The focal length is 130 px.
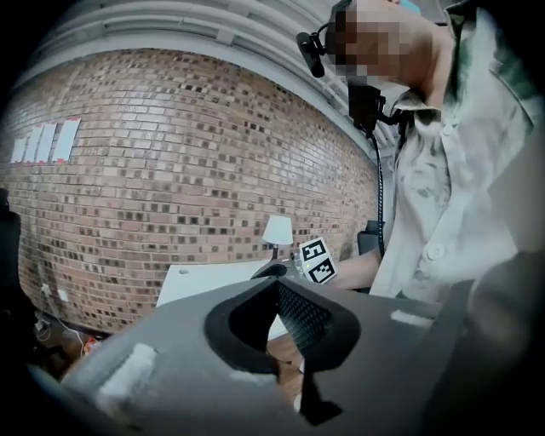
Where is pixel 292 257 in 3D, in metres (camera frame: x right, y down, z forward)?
(0.045, 0.098, 0.297)

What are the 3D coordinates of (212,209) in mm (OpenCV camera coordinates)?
(-380, -41, 756)

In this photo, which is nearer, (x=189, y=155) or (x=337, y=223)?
(x=189, y=155)

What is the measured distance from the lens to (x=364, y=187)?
6.074ft

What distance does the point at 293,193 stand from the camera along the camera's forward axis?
3.520 feet

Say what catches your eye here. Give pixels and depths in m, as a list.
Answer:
- table [213,276]: 0.645 m

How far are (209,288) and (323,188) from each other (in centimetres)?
127.4

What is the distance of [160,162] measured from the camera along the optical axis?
1.855 feet

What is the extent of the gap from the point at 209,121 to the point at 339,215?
1.582 metres

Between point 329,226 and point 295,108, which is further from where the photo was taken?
point 329,226

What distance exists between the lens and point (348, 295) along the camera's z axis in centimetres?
7.1

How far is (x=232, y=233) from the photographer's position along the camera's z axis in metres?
0.834

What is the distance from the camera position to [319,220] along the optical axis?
1.285 m

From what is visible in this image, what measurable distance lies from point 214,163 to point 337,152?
1399 mm

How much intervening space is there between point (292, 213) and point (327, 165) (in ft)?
2.314

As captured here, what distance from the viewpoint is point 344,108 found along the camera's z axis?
4.219 feet

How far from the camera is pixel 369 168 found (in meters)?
1.945
